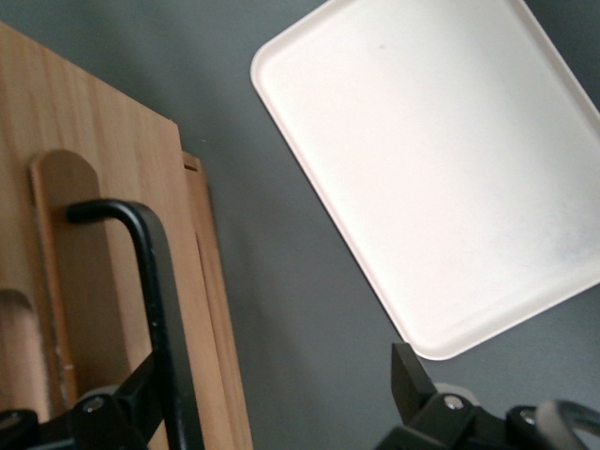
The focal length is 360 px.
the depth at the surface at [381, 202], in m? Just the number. 0.387
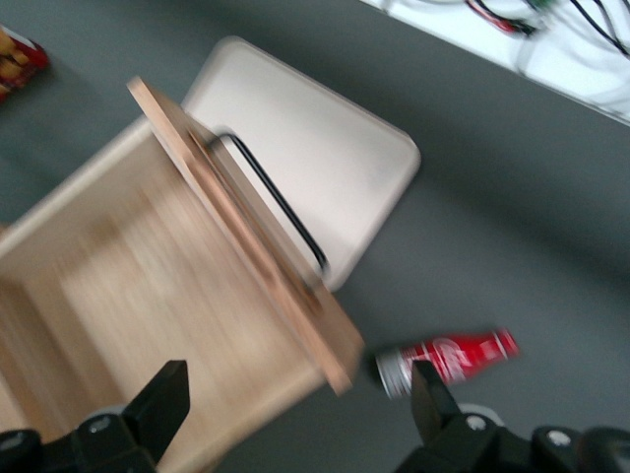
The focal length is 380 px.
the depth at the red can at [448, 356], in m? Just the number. 0.518
